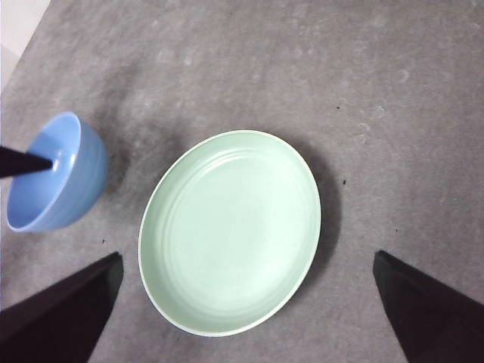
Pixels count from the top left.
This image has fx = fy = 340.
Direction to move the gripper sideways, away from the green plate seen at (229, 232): right.
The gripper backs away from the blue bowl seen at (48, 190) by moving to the right.
